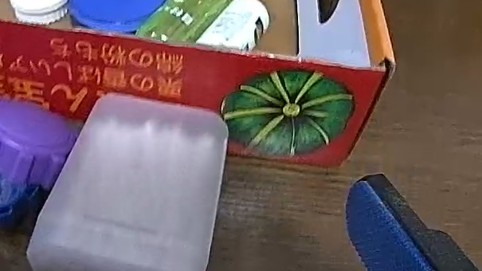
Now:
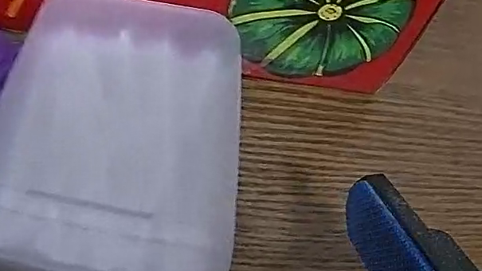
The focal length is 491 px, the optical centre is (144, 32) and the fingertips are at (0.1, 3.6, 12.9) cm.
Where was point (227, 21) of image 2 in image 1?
[219, 117]
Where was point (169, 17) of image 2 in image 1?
[178, 114]
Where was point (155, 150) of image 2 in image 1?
[165, 199]
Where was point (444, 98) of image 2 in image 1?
[399, 170]
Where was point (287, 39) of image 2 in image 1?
[264, 128]
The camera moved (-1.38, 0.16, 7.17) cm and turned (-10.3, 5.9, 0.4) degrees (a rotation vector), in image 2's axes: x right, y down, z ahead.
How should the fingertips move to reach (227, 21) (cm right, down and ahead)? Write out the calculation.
In image 1: (219, 117)
Lens distortion: small
Corrected for the turn = (219, 117) rotated by (10.3, -5.9, -0.4) degrees = (167, 27)
Disparity in x = 167 - 227 = -60 px
Pixels from centre = 167 - 144 = 23 px
Depth = (focal length * move right - pixels from centre * move ahead) / disparity = (491 * (-1.38) - 23 * 7.17) / (-60) = (-677.58 - 164.91) / (-60) = -842.49 / (-60) = 14.0 cm
Right of the camera = (x - centre x) * depth / focal length = (227 - 144) * 14.0 / 491 = 2.4 cm
Down from the camera = (y - centre y) * depth / focal length = (21 - 32) * 14.0 / 491 = -0.3 cm
Offset = (right, down, depth) - fingertips = (2.4, -0.3, 14.0) - (0.1, 3.6, 12.9) = (2.3, -3.9, 1.1) cm
Would closing now pinch that exact spot? no
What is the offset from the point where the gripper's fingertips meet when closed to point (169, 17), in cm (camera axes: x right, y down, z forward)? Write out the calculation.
In image 1: (178, 114)
Lens distortion: small
Corrected for the turn = (178, 114) rotated by (10.3, -5.9, -0.4) degrees = (127, 25)
Disparity in x = 127 - 169 = -42 px
Pixels from centre = 127 - 144 = -17 px
Depth = (focal length * move right - pixels from centre * move ahead) / disparity = (491 * (-1.38) - (-17) * 7.17) / (-42) = (-677.58 - (-121.89)) / (-42) = -555.69 / (-42) = 13.2 cm
Right of the camera = (x - centre x) * depth / focal length = (169 - 144) * 13.2 / 491 = 0.7 cm
Down from the camera = (y - centre y) * depth / focal length = (17 - 32) * 13.2 / 491 = -0.4 cm
Offset = (right, down, depth) - fingertips = (0.7, -0.4, 13.2) - (0.1, 3.6, 12.9) = (0.6, -4.0, 0.3) cm
Would closing now pinch that exact spot? no
